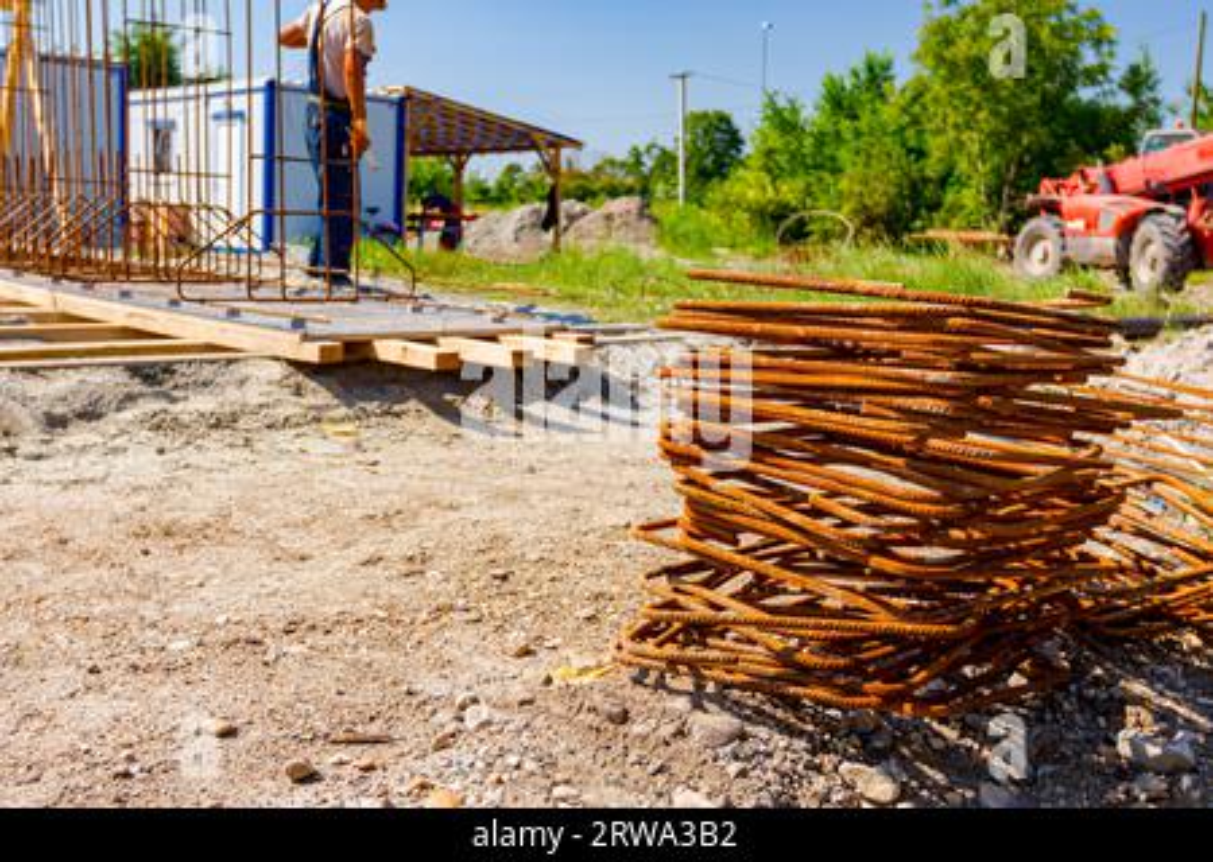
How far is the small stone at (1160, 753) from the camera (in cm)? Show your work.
Edges: (1116, 748), (1196, 755)
Actual size ≈ 14.4 cm
Size in pixels = √((1196 − 1116)² + (755 − 748)²) = 80 px
Focal length ≈ 1280 px
Distance = focal length × actual size / size in pixels = 1280 × 14.4 / 80 = 230.4 cm
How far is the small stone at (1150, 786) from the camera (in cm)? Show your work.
Edges: (1131, 787), (1170, 787)
Actual size ≈ 6.9 cm
Size in pixels = 1170 − 1131 = 39 px
Distance = focal length × actual size / size in pixels = 1280 × 6.9 / 39 = 226.5 cm
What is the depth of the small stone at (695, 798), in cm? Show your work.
Edges: (670, 798), (721, 802)
Actual size ≈ 8.0 cm
Size in pixels = √((721 − 670)² + (802 − 798)²) = 51 px
Distance = focal length × actual size / size in pixels = 1280 × 8.0 / 51 = 200.8 cm
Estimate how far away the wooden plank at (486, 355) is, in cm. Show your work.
Edges: (437, 344), (523, 356)
Actual size ≈ 35.7 cm
Size in pixels = √((523 − 437)² + (356 − 344)²) = 87 px
Distance = focal length × actual size / size in pixels = 1280 × 35.7 / 87 = 525.2 cm
